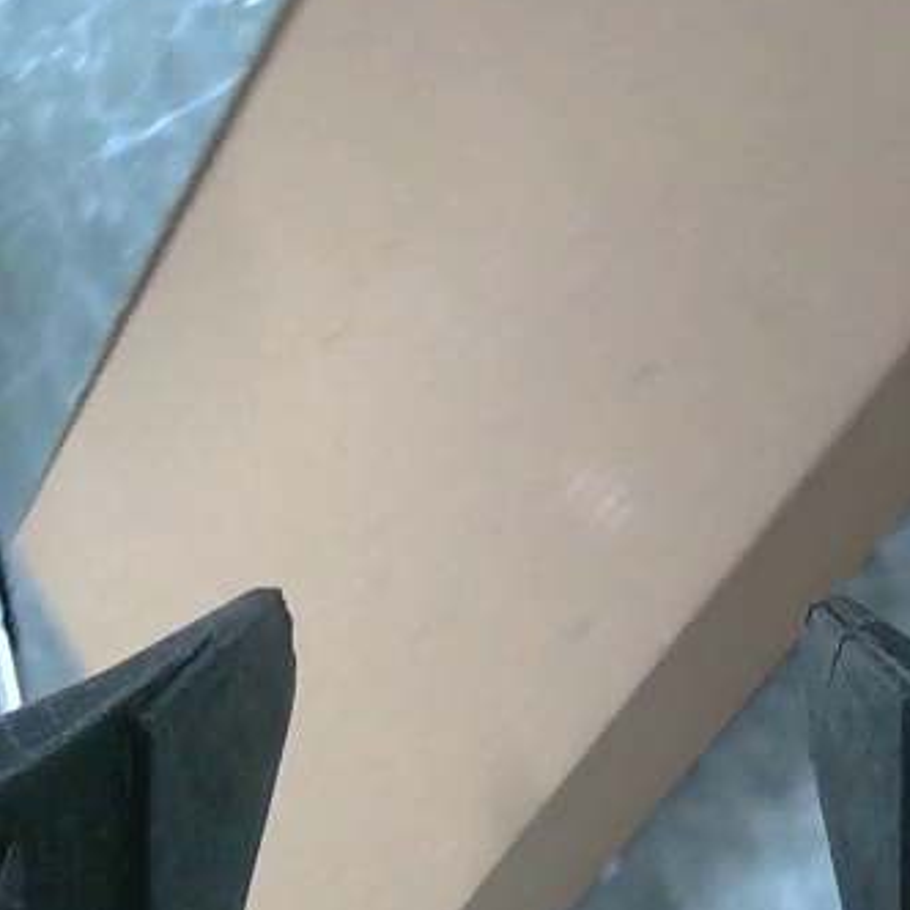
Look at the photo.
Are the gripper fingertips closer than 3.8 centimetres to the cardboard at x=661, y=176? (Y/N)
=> N
